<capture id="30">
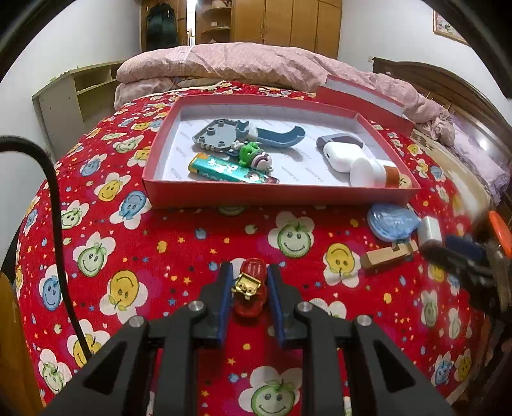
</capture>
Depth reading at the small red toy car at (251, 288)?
4.2 inches
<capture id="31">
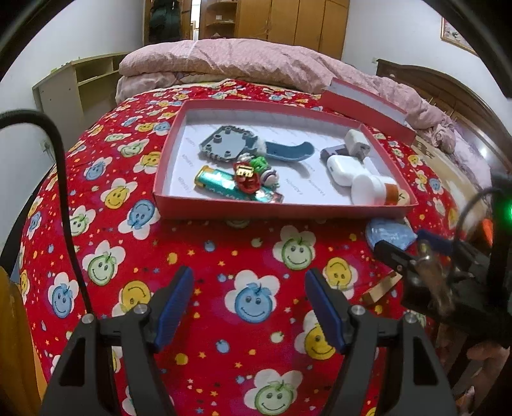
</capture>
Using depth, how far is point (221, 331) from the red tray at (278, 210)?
3.8 inches
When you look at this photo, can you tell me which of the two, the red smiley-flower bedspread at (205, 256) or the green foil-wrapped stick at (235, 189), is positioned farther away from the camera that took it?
The green foil-wrapped stick
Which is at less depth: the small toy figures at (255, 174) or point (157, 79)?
The small toy figures at (255, 174)
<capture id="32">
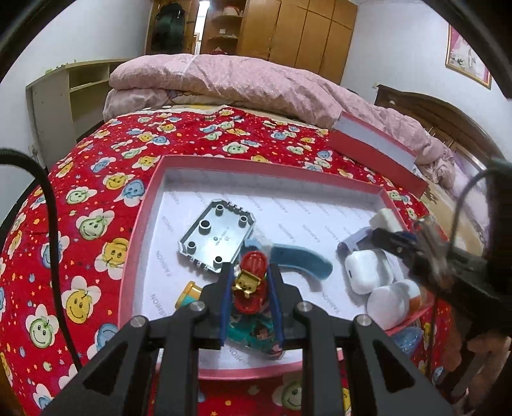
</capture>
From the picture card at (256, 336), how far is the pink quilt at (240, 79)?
28.3 inches
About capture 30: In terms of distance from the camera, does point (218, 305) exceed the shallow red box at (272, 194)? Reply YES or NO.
NO
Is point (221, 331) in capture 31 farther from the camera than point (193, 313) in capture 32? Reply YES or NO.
YES
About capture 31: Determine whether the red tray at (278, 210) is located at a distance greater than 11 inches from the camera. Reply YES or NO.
NO
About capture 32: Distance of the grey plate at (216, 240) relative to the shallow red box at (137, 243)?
2.5 inches
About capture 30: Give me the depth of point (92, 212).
5.6 inches
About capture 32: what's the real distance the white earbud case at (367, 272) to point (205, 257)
5.6 inches
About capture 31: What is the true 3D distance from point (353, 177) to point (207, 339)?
8.2 inches
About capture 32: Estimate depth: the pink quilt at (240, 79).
22.1 inches
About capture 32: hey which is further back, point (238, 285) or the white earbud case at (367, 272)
The white earbud case at (367, 272)
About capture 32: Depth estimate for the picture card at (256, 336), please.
4.4 inches
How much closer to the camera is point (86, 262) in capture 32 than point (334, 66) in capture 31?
19.7 inches
